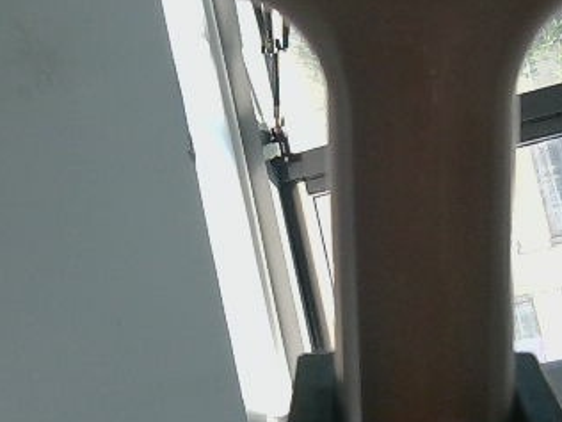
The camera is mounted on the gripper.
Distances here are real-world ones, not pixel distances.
Operator: Judging from the image, how far is point <385, 285> from point <374, 358>? Tell me briefly.
Robot: Point <385, 285> and point <374, 358> are 0.5 inches apart.
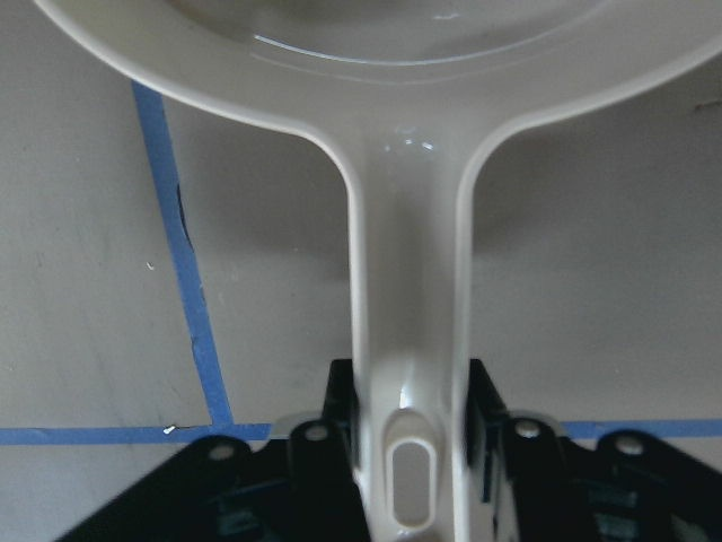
Operator: Judging from the image, how far is point <310, 268> from point <413, 499>? Tell me briefly.
Robot: Point <310, 268> and point <413, 499> are 3.7 inches apart.
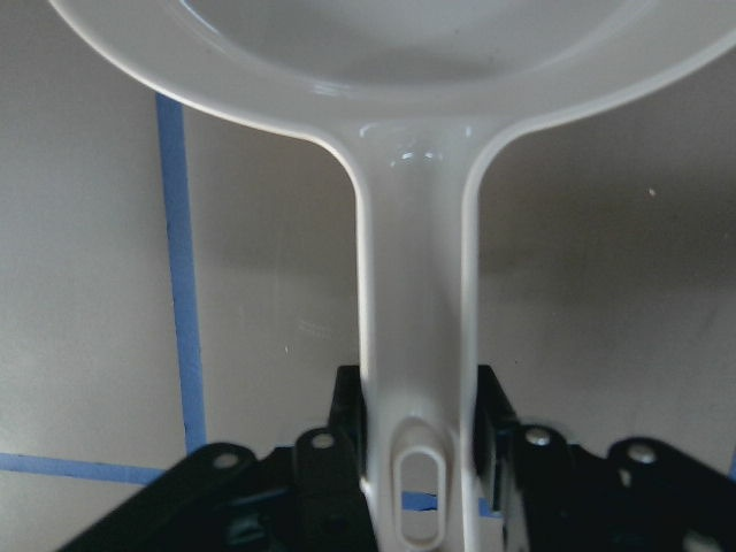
Operator: Judging from the image, how far is point <139, 207> from point <528, 328>? Tell me briefly.
Robot: Point <139, 207> and point <528, 328> are 6.2 inches apart.
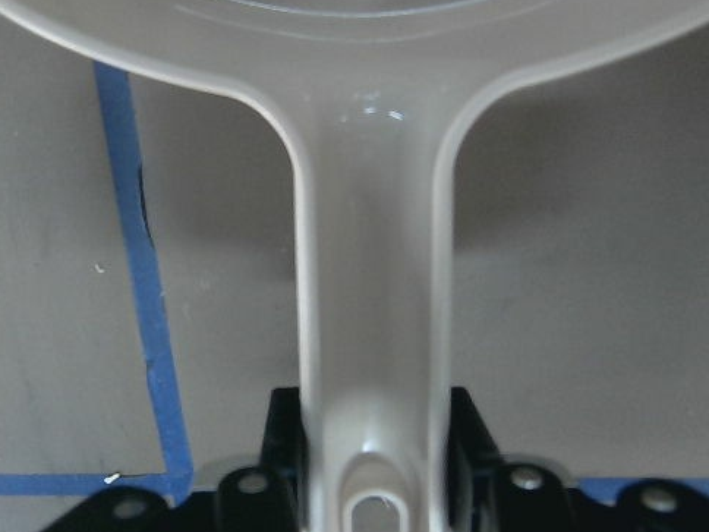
Operator: Judging from the image, how far is point <318, 380> from point <535, 274>? Tell me briefly.
Robot: Point <318, 380> and point <535, 274> are 3.7 inches apart.
